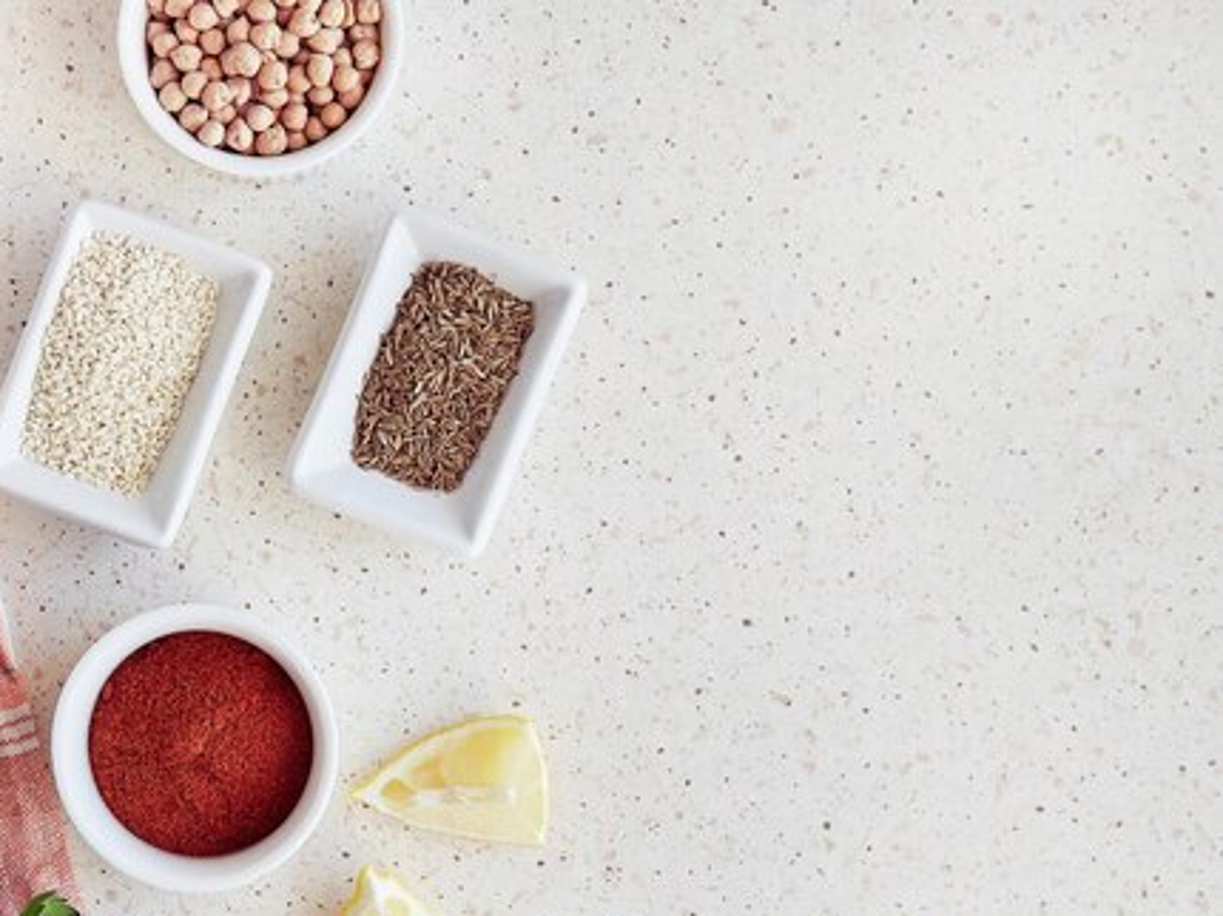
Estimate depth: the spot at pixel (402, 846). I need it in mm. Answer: 877 mm
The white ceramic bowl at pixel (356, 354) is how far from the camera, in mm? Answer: 854 mm
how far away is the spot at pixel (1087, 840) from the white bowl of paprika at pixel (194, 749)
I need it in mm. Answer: 302 mm
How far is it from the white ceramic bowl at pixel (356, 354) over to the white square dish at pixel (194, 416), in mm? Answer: 56 mm
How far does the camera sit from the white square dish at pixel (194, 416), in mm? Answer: 848 mm
